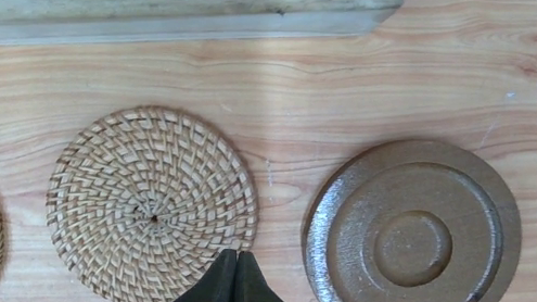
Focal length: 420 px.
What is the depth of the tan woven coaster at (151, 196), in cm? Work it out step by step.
Physical size ≈ 10.5 cm
Edge pixels: (64, 260), (228, 146)
Apparent size = √((228 - 64)² + (260 - 146)²) = 200 px
Distance = focal length × physical size / apparent size = 420 × 10.5 / 200 = 22.1 cm
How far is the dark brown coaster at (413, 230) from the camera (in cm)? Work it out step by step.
Physical size ≈ 10.7 cm
Edge pixels: (305, 236), (520, 236)
Apparent size = 520 - 305 = 215 px
Distance = focal length × physical size / apparent size = 420 × 10.7 / 215 = 20.9 cm
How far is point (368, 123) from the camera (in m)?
0.21
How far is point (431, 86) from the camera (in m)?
0.21
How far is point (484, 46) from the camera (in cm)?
20.2
